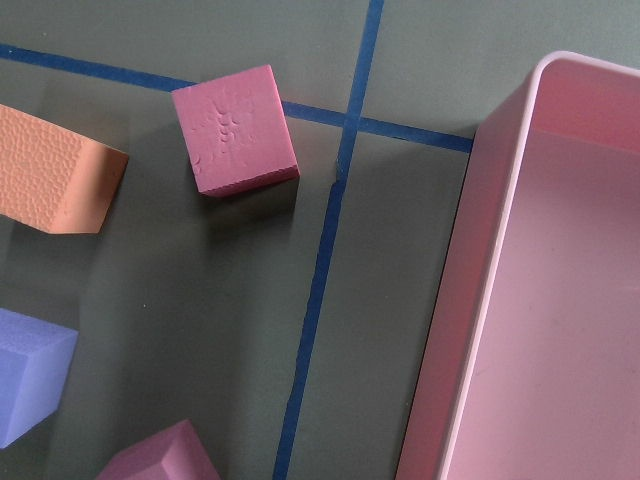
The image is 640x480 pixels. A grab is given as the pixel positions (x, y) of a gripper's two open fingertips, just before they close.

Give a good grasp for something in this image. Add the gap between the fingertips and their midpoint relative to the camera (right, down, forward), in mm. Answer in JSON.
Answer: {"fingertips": [[182, 155], [304, 121]], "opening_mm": 82, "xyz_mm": [-50, -65, 300]}

